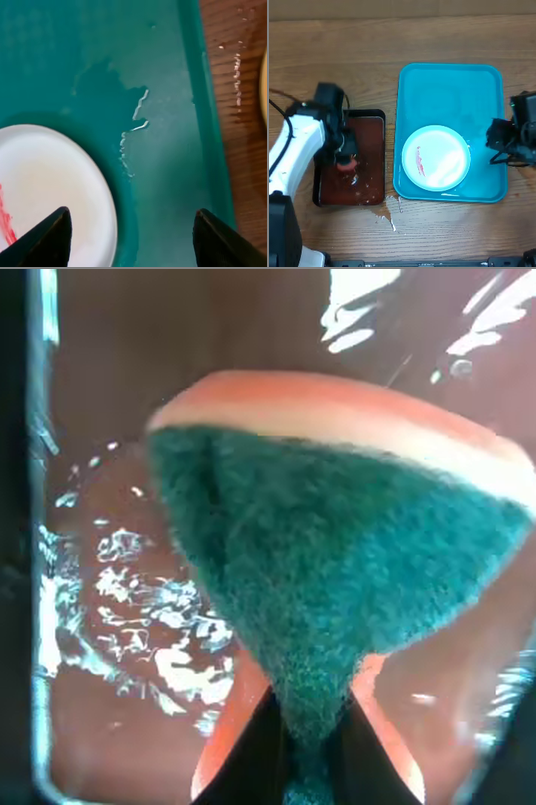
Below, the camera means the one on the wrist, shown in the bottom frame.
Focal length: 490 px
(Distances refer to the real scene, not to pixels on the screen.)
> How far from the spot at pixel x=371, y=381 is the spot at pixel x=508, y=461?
1.9 in
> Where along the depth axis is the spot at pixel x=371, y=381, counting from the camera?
5.1 in
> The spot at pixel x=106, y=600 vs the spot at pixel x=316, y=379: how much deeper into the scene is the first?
1.2 in
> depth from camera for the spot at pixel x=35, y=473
5.5 in
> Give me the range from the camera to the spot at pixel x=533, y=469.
5.4 in
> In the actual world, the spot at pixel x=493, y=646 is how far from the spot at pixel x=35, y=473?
6.2 in
